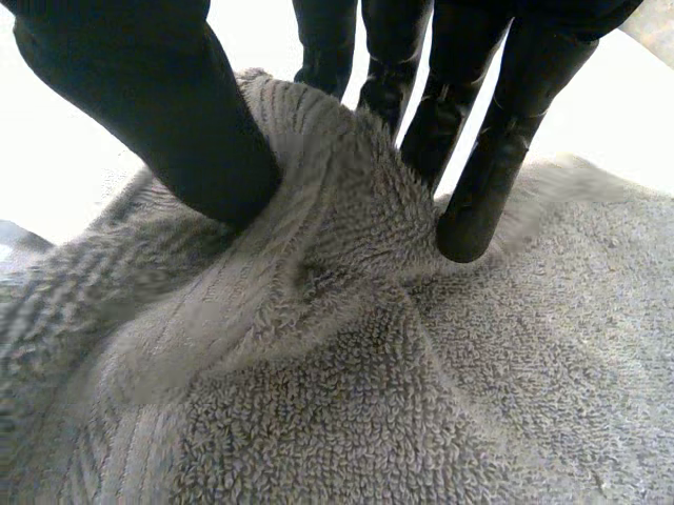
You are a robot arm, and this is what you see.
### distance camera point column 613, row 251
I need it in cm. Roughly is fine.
Approximately 21 cm.

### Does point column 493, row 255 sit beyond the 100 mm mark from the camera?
Yes.

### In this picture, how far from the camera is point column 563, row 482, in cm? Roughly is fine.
Approximately 12 cm.

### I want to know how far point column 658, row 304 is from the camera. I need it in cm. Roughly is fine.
Approximately 19 cm.

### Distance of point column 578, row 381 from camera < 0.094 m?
No.

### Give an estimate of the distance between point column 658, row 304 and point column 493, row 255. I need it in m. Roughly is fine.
Approximately 0.08 m.

